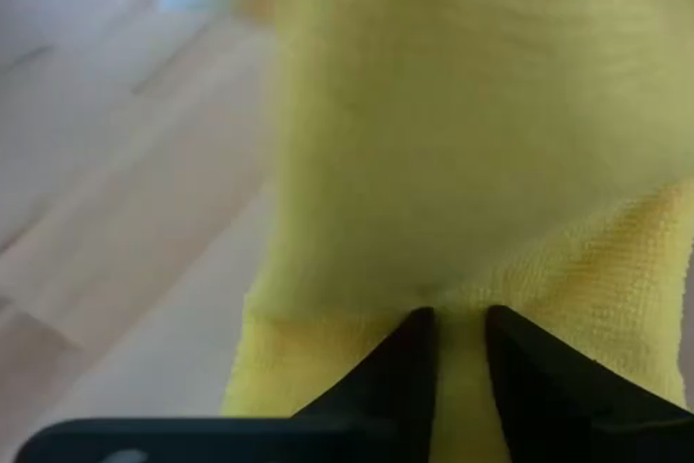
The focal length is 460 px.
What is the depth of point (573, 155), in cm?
11.7
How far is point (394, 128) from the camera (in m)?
0.113
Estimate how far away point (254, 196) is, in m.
0.123
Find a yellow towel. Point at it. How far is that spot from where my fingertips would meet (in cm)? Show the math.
Where the fingertips would meet: at (457, 327), depth ≈ 11.0 cm
Yellow towel: at (575, 172), depth ≈ 11.8 cm
Ahead = object depth − fingertip depth = 11.8 − 11.0 = 0.8 cm
Right of the fingertips ≈ 3.1 cm
Down from the fingertips ≈ -3.9 cm
Total distance = √(ahead² + right² + down²) = √(0.8² + 3.1² + (-3.9)²) = 5.0 cm
